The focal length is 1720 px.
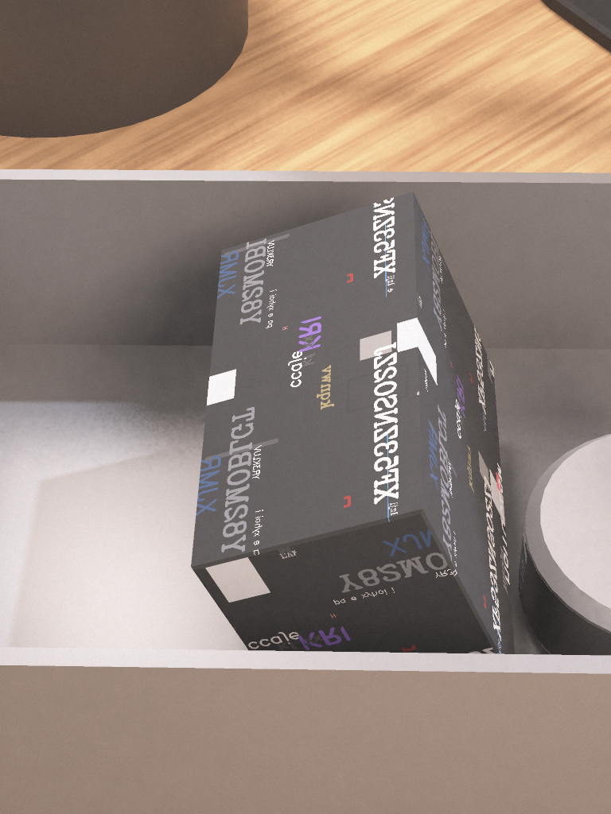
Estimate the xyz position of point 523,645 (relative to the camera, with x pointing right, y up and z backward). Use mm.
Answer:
(65, -70, -509)

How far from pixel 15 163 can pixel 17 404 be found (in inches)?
5.62

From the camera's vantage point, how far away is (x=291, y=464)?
0.450 m

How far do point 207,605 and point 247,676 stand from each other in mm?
106

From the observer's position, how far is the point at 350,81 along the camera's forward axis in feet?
2.385

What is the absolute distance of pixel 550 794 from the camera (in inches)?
17.67

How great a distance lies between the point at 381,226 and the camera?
506 millimetres

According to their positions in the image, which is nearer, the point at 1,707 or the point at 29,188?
the point at 1,707

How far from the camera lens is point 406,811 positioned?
0.456m

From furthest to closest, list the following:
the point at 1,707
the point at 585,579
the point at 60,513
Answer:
the point at 60,513, the point at 585,579, the point at 1,707

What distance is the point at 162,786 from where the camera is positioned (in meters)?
0.451

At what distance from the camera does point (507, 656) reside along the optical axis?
416 millimetres

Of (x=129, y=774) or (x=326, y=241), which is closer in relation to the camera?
(x=129, y=774)

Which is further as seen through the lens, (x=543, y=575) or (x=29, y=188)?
(x=29, y=188)

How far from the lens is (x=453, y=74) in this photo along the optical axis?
2.394 ft

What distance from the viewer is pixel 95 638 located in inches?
20.17

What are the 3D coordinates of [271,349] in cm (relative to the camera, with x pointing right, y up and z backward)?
(-1.0, 1.6, -48.6)

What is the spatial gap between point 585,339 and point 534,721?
0.203m

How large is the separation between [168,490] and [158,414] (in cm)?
3.6

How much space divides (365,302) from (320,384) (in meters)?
0.031

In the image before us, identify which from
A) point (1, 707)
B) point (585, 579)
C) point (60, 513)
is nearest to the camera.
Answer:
point (1, 707)

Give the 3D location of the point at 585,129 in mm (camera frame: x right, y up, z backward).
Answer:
(114, 113, -700)

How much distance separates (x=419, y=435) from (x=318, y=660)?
0.210 feet
